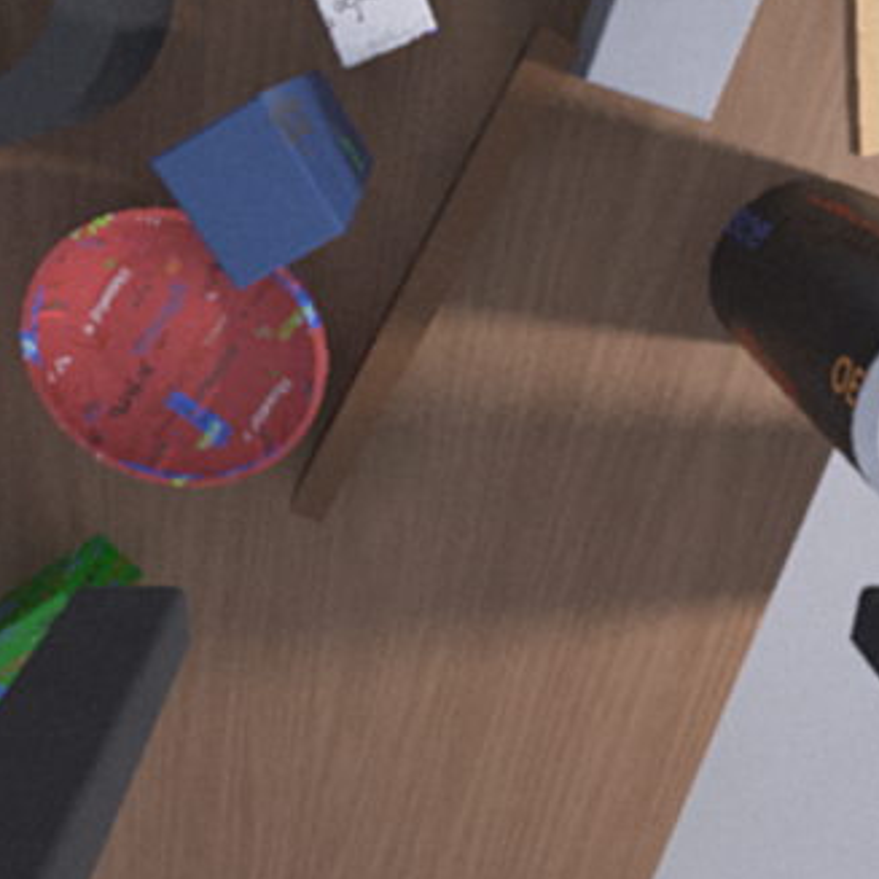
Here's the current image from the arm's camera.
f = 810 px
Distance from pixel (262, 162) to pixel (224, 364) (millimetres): 138mm
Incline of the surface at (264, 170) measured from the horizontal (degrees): 0 degrees
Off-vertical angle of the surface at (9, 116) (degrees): 90 degrees
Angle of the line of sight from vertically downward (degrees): 28 degrees
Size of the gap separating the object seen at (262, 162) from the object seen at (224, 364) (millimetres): 12mm
